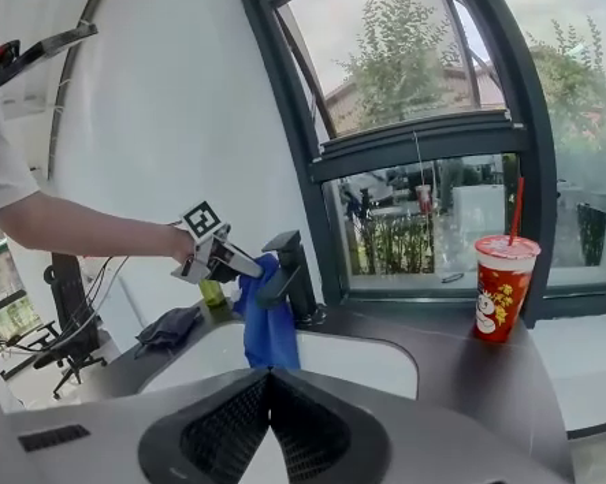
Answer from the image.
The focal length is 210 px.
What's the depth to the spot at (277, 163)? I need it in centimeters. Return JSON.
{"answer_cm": 64.1}

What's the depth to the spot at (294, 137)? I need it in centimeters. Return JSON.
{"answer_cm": 67.6}

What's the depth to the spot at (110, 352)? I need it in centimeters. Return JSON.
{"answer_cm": 143.7}

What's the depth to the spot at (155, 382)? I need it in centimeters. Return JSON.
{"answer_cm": 28.2}

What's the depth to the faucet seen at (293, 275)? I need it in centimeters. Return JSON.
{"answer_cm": 34.7}

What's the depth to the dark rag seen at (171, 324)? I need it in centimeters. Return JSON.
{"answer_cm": 41.2}

